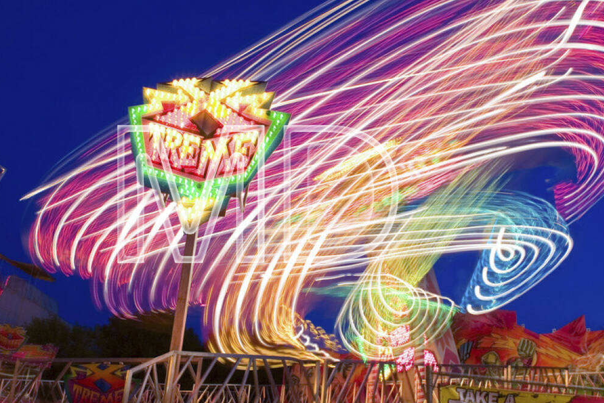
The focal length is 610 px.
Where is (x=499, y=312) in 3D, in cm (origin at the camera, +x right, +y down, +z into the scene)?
(1268, 716, 4045)

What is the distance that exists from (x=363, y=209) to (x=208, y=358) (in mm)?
14739

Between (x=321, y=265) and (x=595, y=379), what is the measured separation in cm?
1120

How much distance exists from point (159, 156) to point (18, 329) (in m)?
24.6

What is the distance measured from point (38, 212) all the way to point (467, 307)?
17428 millimetres

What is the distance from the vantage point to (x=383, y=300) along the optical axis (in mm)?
28067

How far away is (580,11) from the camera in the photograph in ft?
64.2

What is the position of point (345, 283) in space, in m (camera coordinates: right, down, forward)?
(1.82, 3.51, 26.21)

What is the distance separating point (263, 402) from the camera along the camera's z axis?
24.9 meters

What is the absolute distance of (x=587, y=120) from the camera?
846 inches

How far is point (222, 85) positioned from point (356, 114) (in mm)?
10321

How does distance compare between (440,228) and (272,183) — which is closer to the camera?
(272,183)

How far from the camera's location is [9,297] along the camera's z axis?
57.5 m

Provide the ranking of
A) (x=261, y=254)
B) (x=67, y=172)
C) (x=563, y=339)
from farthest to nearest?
(x=563, y=339) > (x=261, y=254) > (x=67, y=172)

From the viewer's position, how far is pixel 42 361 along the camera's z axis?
1078cm

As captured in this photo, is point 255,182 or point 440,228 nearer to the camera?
point 255,182

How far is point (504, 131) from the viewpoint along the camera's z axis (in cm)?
2145

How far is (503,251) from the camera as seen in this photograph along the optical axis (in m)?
25.8

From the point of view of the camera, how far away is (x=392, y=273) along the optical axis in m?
28.9

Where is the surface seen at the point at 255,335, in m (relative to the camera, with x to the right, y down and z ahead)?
(-1.80, 5.09, 23.12)

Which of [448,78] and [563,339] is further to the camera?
[563,339]

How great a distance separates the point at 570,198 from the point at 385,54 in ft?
28.6

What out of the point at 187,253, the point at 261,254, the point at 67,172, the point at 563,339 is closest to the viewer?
the point at 187,253
